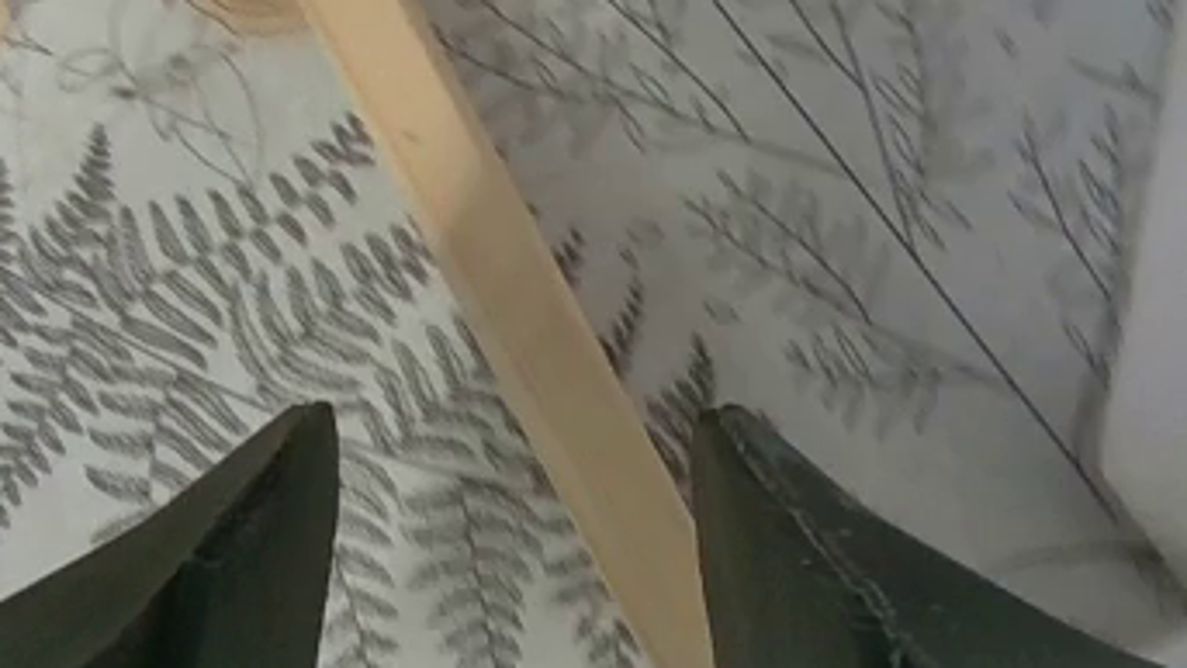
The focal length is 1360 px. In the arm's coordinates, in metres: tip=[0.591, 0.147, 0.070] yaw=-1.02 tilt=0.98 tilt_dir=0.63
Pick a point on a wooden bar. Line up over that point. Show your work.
Wooden bar: at (406, 105)
Going straight down, the gripper lands at: (543, 422)
Error right in the picture ≈ -0.018 m
Error up in the picture ≈ 0.042 m
Picture right, in the arm's axes = (cos(yaw), sin(yaw)) = (cos(-1.02), sin(-1.02)) = (0.523, -0.852)
Picture up, in the arm's axes = (-sin(yaw), cos(yaw)) = (0.852, 0.523)
Move = error right · picture right + error up · picture up = -0.018 · (0.523, -0.852) + 0.042 · (0.852, 0.523) = (0.026, 0.037) m
Goal = tip + move = (0.591, 0.147) + (0.026, 0.037) = (0.617, 0.184) m
Distance to move = √(0.026² + 0.037²) = 0.045 m
Lined up already (within 0.02 m)? 0.045 ≥ 0.02, so no
